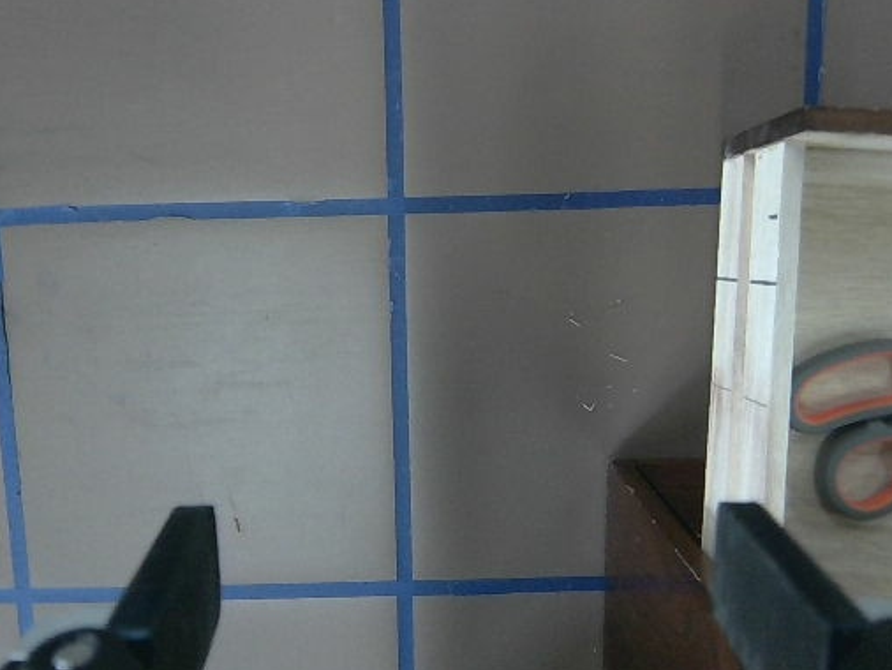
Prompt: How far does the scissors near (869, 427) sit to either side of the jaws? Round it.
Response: It's 20 cm to the right.

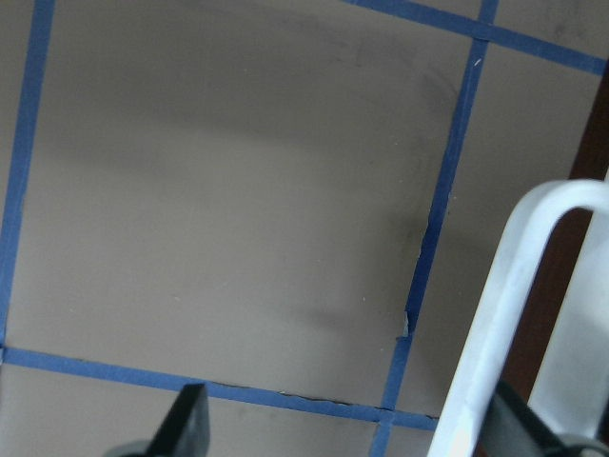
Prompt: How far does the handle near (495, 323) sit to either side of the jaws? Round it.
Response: It's 5 cm to the right.

